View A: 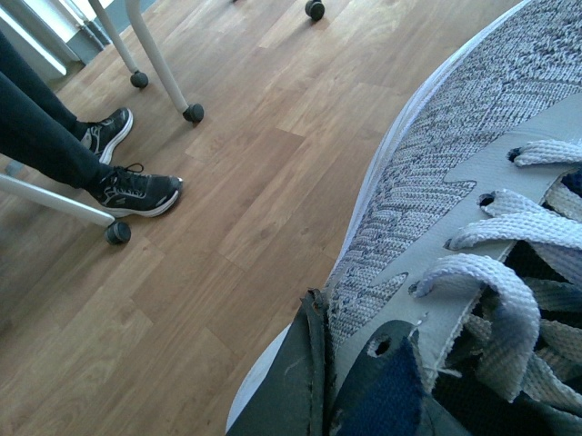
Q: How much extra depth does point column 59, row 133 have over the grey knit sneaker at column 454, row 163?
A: Roughly 68.3 centimeters
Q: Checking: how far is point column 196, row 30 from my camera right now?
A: Roughly 140.5 centimeters
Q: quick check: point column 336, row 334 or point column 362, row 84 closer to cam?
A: Point column 336, row 334
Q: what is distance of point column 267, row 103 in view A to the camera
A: Roughly 98.2 centimeters
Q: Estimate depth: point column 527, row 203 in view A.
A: Roughly 8.0 centimeters
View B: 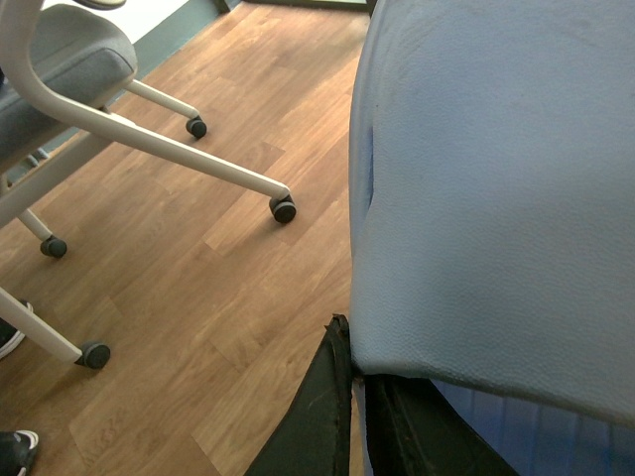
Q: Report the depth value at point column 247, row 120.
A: Roughly 106.6 centimeters
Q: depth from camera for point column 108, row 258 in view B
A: Roughly 95.3 centimeters
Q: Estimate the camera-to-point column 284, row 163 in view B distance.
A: Roughly 91.1 centimeters
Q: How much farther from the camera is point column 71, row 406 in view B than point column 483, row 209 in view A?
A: 65.1 centimeters
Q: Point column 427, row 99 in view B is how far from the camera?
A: Roughly 8.0 centimeters
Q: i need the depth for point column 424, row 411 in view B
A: Roughly 6.4 centimeters
